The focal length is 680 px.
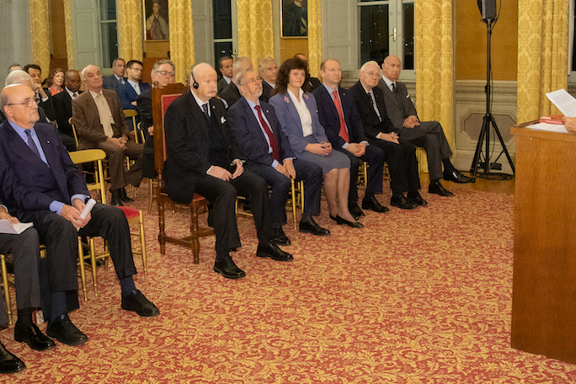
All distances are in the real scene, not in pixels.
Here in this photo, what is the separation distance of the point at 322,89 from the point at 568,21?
2.96 m

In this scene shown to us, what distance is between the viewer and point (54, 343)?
12.1 feet

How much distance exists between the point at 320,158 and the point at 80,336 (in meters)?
2.85

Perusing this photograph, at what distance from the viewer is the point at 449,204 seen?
6.63m

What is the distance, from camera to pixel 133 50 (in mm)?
11320

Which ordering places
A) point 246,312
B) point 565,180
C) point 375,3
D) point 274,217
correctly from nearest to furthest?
1. point 565,180
2. point 246,312
3. point 274,217
4. point 375,3

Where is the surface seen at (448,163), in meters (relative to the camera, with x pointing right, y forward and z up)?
(1.73, 7.45, 0.31)

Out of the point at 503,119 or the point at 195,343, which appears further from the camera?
the point at 503,119

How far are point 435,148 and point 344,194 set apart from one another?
5.14 feet

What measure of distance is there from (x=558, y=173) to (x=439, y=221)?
9.36ft

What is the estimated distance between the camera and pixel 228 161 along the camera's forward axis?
526cm

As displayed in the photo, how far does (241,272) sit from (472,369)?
1.84 m

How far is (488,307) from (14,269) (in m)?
2.72

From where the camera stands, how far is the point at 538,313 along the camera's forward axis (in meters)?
3.47

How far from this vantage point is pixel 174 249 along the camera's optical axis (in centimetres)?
547

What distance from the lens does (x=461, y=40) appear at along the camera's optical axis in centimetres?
809

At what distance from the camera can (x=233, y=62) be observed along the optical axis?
814 centimetres

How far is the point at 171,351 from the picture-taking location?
363cm

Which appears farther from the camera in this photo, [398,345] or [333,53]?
[333,53]

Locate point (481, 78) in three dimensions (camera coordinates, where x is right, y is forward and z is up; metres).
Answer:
(2.26, 8.05, 1.34)

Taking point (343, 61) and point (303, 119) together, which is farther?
point (343, 61)

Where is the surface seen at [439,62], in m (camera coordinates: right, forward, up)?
(1.79, 8.07, 1.54)

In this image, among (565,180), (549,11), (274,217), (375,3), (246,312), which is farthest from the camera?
(375,3)
